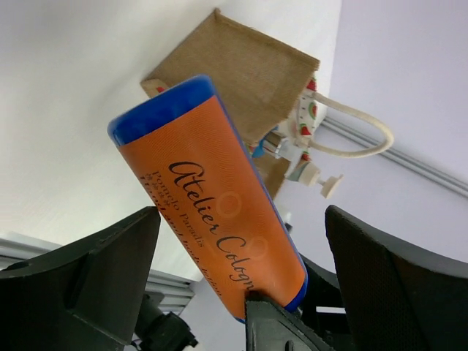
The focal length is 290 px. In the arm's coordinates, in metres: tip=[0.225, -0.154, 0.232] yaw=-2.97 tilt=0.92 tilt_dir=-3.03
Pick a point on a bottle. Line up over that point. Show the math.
Bottle: at (220, 212)
Where the gripper would land: (239, 212)
Gap right in the image: about -0.012 m
Gap up in the image: about 0.016 m
Image right, in the arm's axes = (cos(yaw), sin(yaw)) = (cos(-2.97), sin(-2.97)) = (-0.985, -0.171)
Image up, in the arm's axes = (-sin(yaw), cos(yaw)) = (0.171, -0.985)
Move = gap right * image right + gap up * image up = -0.012 * (-0.985, -0.171) + 0.016 * (0.171, -0.985) = (0.015, -0.014) m
Goal = tip + move = (0.225, -0.154) + (0.015, -0.014) = (0.240, -0.168) m
Length of the move = sqrt(0.015^2 + (-0.014)^2) = 0.021 m
Lined up before the move (within 0.02 m)? 0.021 >= 0.02, so no
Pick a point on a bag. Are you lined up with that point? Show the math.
Bag: at (251, 69)
Where the gripper would land: (239, 212)
Gap right in the image: about 0.181 m
Gap up in the image: about -0.055 m, after correcting for the viewing angle (in raw pixels, the point is above the landing spot)
Image right, in the arm's axes = (cos(yaw), sin(yaw)) = (cos(-2.97), sin(-2.97)) = (-0.985, -0.171)
Image up, in the arm's axes = (-sin(yaw), cos(yaw)) = (0.171, -0.985)
Move = gap right * image right + gap up * image up = 0.181 * (-0.985, -0.171) + (-0.055) * (0.171, -0.985) = (-0.188, 0.023) m
Goal = tip + move = (0.225, -0.154) + (-0.188, 0.023) = (0.037, -0.131) m
Length of the move = sqrt((-0.188)^2 + 0.023^2) = 0.189 m
Lined up (within 0.02 m)? 0.189 >= 0.02, so no
